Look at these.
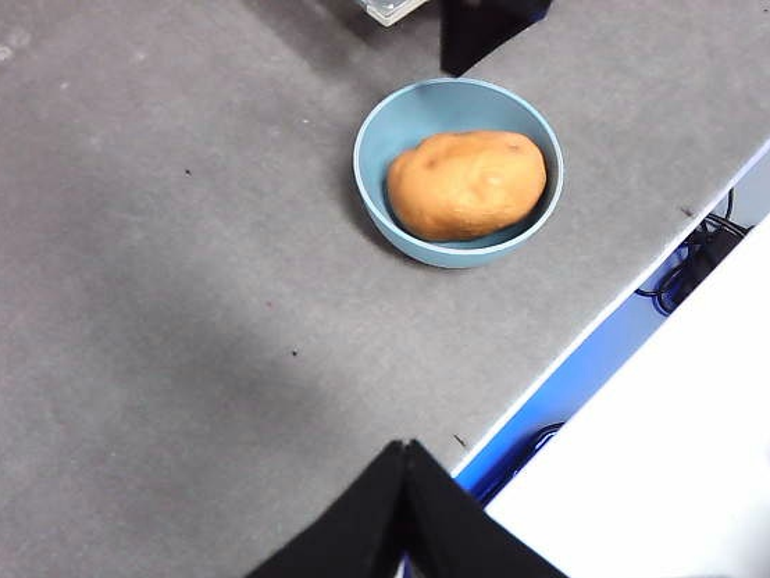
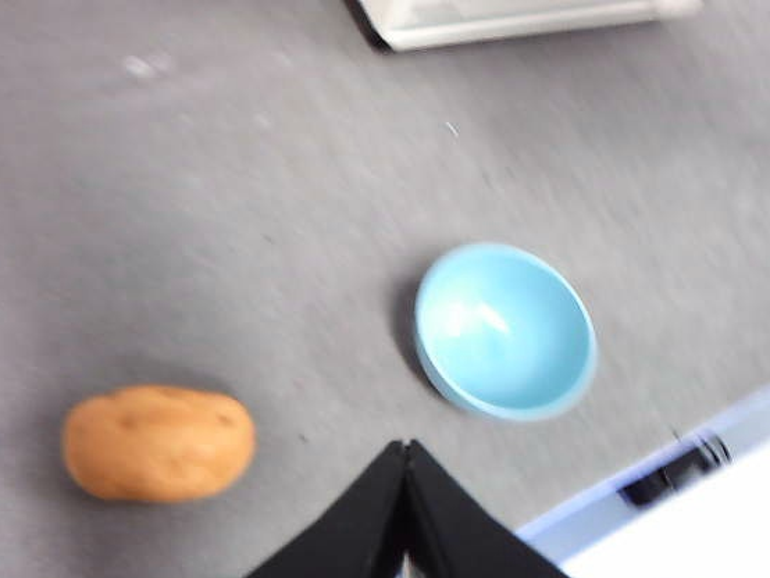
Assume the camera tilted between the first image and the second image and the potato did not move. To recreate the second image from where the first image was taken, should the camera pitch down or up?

up

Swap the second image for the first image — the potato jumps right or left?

right

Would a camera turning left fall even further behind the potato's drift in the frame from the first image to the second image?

no

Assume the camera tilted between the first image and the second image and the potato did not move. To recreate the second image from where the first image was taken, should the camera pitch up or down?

up

